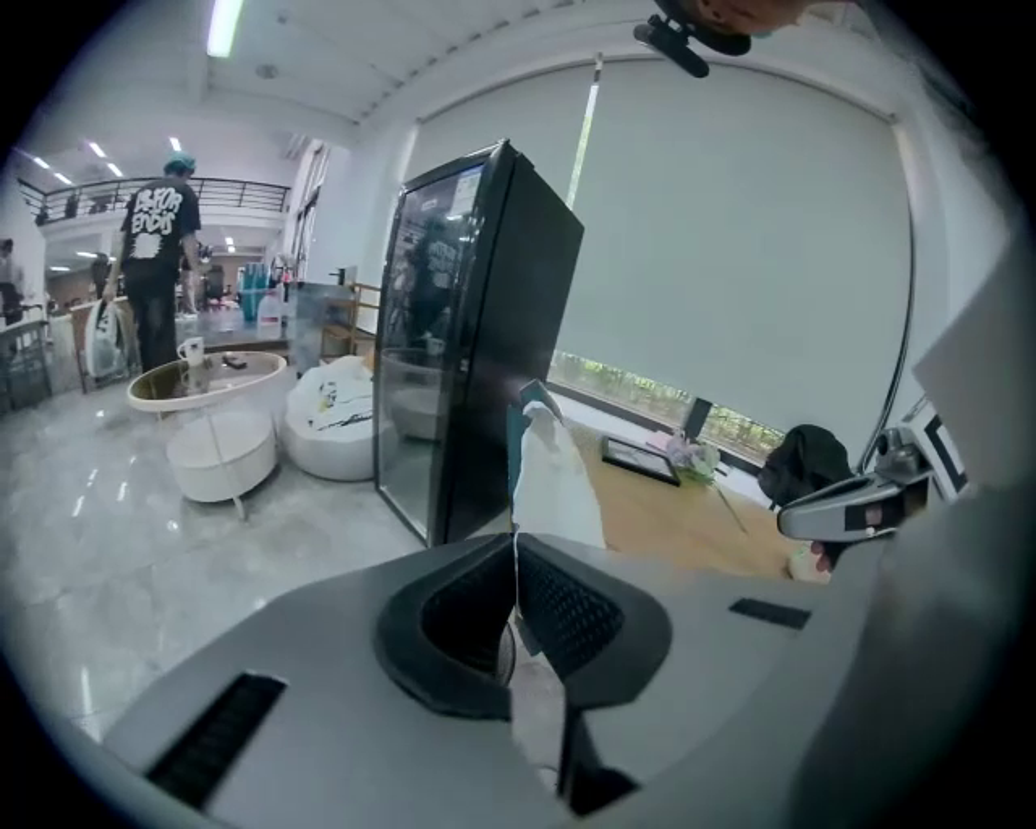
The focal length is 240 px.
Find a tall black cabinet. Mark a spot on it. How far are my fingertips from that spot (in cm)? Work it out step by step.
Where the fingertips would meet: pixel (528, 528), depth ≈ 11.0 cm
Tall black cabinet: pixel (468, 339), depth ≈ 45.0 cm
Ahead = object depth − fingertip depth = 45.0 − 11.0 = 34.0 cm
Right of the fingertips ≈ -9.1 cm
Down from the fingertips ≈ -20.0 cm
Straight-line distance = √(ahead² + right² + down²) = √(34.0² + (-9.1)² + (-20.0)²) = 40.5 cm
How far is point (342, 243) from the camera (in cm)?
221.9
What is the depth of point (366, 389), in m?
1.277
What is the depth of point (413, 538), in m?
0.705
